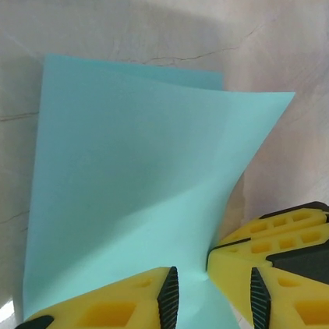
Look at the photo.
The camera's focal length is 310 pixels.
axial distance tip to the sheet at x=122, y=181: 3 centimeters
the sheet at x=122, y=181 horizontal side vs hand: left
